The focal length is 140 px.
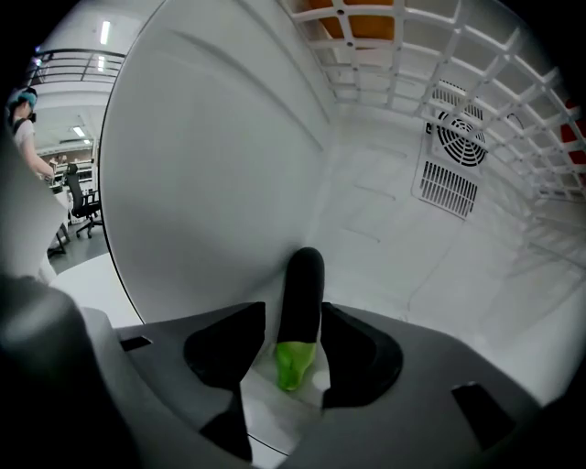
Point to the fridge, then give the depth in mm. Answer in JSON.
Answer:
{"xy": [229, 165], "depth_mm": 66}

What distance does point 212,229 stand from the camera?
73mm

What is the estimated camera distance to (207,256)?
75 millimetres

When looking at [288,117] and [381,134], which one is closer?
[288,117]

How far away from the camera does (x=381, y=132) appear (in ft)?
0.44

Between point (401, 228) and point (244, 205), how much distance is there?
0.589ft

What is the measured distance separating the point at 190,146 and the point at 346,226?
0.584 feet

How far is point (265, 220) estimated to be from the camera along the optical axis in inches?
4.38

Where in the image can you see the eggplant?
[299,288]

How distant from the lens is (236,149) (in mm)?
66

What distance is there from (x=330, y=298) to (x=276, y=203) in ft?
0.55

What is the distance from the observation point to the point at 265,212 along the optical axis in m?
0.11

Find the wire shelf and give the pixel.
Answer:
[430,65]

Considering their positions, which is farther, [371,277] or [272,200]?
[371,277]

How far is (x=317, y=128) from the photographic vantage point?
4.76 inches

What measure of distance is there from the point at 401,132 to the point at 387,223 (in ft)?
0.39

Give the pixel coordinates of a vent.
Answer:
(448, 141)

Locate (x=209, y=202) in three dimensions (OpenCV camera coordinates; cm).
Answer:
(-4.4, -1.6, 6.6)

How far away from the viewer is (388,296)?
0.17m

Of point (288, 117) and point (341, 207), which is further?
point (341, 207)

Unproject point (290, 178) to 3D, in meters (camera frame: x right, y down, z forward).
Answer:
(-0.002, -0.050, 0.120)
